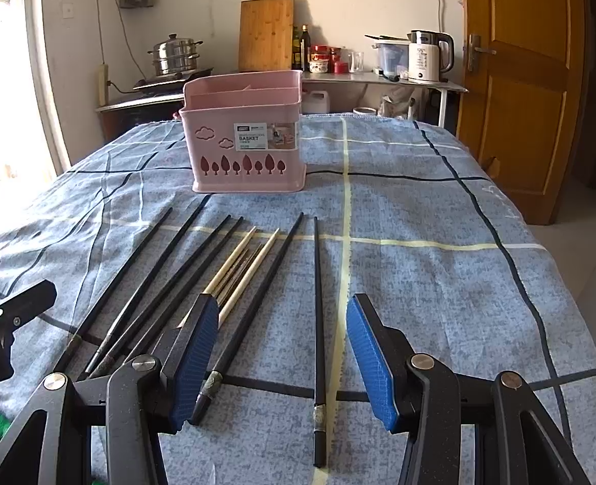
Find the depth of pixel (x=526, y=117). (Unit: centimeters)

about 119.3 centimeters

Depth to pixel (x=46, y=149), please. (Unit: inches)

about 45.4 inches

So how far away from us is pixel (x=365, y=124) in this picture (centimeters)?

about 61.6 centimeters

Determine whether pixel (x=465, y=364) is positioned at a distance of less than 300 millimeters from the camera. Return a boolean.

true

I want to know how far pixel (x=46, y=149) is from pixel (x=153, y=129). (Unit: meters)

about 1.041 meters

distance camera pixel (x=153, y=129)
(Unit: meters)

about 0.673 meters

